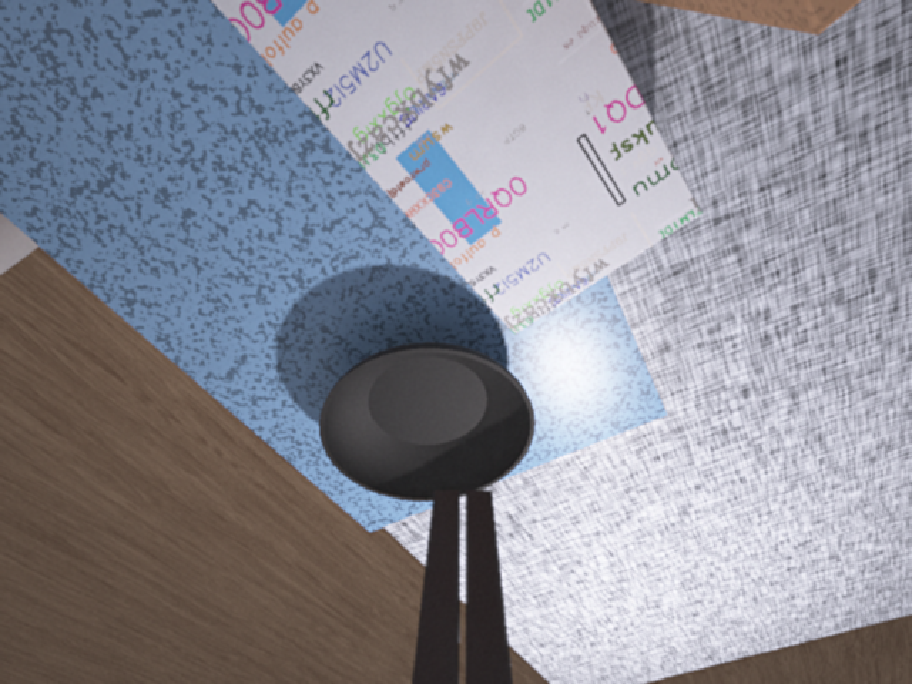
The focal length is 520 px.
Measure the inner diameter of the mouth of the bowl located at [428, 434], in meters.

0.14

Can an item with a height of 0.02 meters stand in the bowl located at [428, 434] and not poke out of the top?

yes

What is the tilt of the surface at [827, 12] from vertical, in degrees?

90

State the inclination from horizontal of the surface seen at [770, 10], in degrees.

90

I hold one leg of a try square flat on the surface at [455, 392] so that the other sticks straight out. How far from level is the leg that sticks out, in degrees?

90

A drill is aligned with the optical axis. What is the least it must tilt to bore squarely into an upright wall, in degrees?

54

